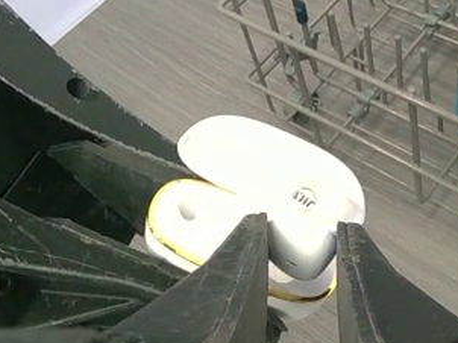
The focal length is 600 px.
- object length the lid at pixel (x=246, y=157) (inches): 2
